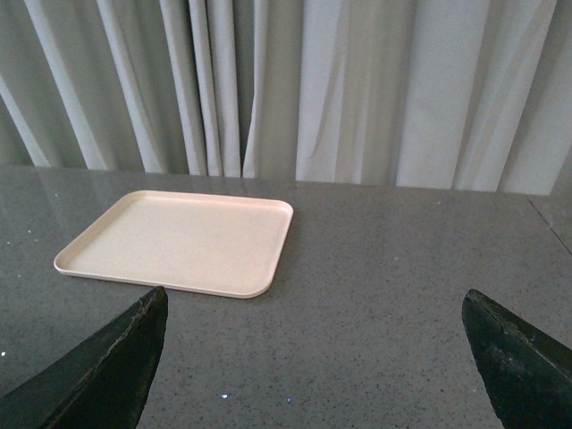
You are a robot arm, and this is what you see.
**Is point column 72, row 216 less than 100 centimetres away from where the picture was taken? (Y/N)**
Y

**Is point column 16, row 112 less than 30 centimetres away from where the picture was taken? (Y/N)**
N

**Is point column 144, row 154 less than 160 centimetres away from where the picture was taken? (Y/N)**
Y

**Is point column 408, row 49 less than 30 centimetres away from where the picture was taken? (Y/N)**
N

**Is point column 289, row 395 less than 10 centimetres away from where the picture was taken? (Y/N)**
N

